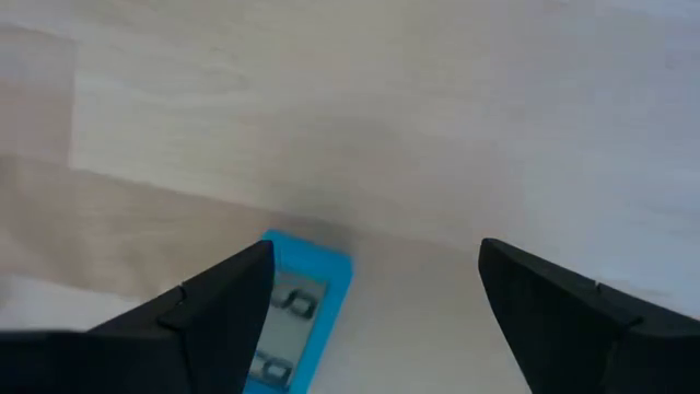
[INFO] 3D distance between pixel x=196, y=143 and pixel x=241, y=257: 2.5 in
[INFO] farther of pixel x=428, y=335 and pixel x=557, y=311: Pixel x=428, y=335
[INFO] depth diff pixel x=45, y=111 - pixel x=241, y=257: 1.7 in
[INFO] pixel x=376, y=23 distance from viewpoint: 4.9 in
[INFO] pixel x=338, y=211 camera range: 5.4 in
